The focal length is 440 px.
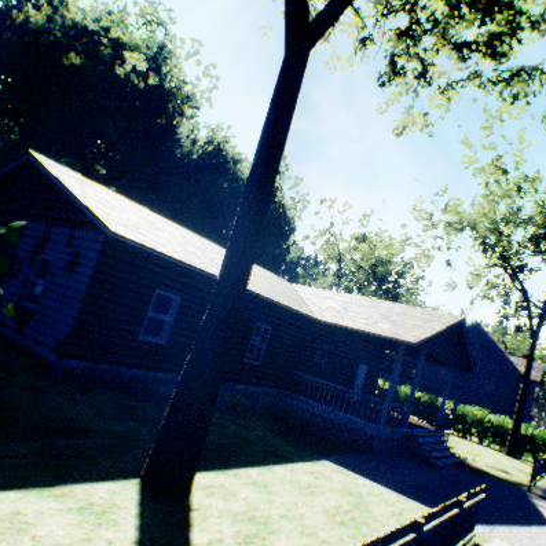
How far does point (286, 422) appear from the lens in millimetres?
17976

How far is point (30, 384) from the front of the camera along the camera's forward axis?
35.3 ft

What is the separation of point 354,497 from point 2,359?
947 centimetres

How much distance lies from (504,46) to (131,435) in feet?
41.1

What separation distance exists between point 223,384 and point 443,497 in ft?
27.2

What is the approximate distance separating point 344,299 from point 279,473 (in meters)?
13.4

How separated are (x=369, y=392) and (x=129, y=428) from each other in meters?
18.7

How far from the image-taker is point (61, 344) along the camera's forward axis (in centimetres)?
1192

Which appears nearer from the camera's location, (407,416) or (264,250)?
(407,416)

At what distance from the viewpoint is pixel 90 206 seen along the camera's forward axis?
12.1 metres

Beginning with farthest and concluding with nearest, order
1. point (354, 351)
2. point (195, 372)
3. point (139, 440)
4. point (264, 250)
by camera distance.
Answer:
point (264, 250) → point (354, 351) → point (139, 440) → point (195, 372)

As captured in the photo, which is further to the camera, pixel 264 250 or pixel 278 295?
pixel 264 250

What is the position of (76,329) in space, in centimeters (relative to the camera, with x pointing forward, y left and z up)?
(1198, 513, -152)

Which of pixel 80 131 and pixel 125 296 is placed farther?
pixel 80 131

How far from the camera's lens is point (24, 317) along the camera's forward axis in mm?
13483

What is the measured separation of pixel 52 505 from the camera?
6349 millimetres

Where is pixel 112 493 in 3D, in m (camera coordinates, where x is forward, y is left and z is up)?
(7.23, 2.57, -3.57)

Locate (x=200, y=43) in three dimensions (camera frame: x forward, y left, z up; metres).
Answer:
(49.30, 7.75, 24.86)

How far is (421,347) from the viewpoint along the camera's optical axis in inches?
716

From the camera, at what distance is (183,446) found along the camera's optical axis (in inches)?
309

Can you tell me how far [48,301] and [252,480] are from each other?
25.2 feet

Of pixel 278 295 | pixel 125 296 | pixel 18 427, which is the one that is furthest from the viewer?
pixel 278 295

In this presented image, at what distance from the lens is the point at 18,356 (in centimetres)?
1246
